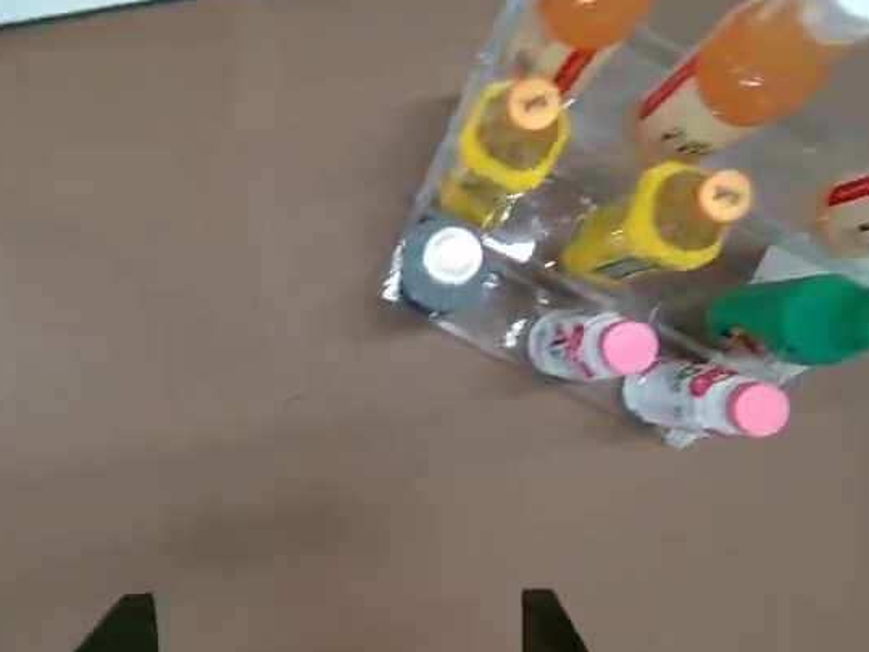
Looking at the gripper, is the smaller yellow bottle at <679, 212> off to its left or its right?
right
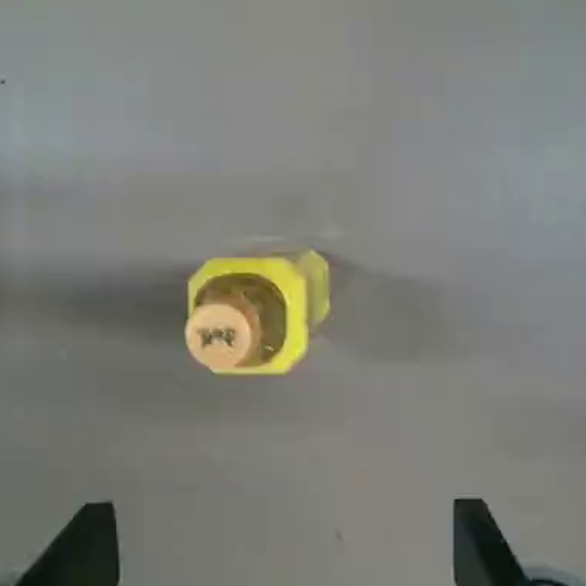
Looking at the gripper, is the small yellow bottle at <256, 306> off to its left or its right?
left
